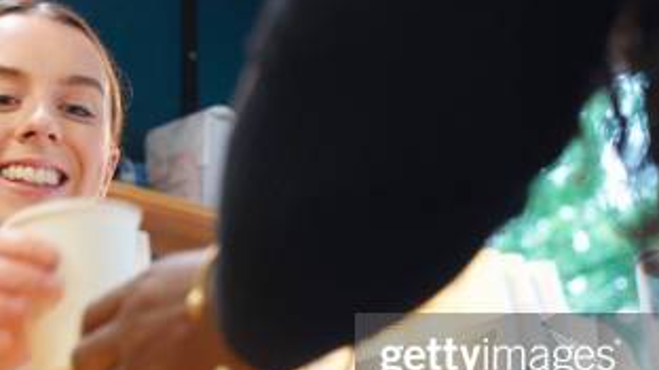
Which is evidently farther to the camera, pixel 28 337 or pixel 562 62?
pixel 28 337

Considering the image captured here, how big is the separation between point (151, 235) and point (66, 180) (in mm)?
1667

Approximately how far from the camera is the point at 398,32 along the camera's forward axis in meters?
0.82

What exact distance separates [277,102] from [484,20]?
0.11 m

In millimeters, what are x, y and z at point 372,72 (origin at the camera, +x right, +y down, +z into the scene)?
(20, -53, 816)

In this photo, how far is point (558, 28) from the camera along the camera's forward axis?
0.84m

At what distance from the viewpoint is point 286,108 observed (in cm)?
82

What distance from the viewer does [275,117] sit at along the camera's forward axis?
2.70 feet

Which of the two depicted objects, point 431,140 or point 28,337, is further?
point 28,337

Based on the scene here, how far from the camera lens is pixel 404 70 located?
82 cm

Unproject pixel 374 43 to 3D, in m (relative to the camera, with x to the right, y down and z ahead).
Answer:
(0.02, -0.07, 0.81)

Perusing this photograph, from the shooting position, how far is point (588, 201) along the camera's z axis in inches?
155

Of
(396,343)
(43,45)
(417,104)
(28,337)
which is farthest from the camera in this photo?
(396,343)

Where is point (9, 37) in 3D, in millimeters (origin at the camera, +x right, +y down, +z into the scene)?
(-379, -176, 2021)

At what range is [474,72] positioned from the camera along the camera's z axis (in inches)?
32.6

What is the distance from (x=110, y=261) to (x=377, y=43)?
0.26 m

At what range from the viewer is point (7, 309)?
104cm

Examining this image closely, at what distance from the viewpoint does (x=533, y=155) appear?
2.84ft

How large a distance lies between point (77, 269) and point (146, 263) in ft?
0.21

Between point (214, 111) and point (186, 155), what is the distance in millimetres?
114

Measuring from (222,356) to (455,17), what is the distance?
218mm

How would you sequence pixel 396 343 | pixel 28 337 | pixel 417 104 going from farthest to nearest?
pixel 396 343 > pixel 28 337 > pixel 417 104

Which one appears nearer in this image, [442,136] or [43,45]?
[442,136]
